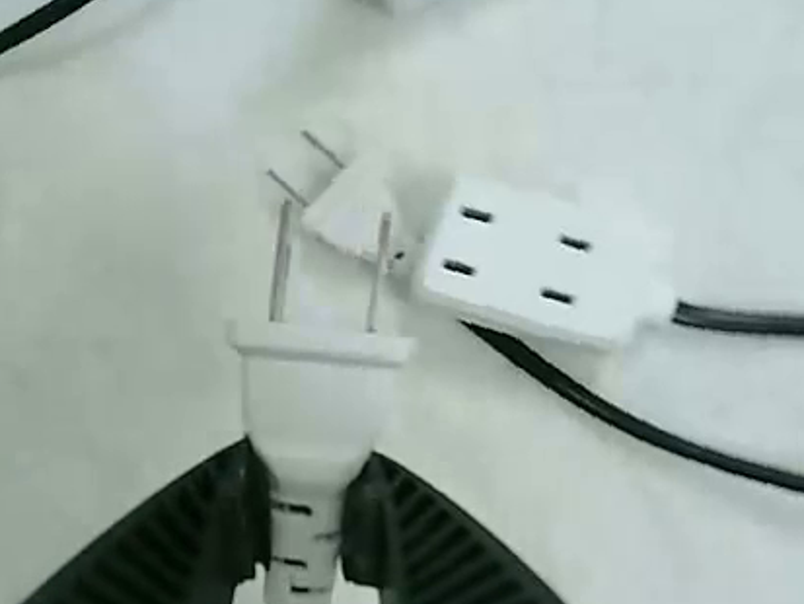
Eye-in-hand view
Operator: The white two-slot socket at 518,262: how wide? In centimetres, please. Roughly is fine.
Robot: 3 centimetres
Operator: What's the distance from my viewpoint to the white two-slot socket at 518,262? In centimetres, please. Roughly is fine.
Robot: 19 centimetres
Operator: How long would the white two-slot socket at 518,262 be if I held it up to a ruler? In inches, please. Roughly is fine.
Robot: 2 inches
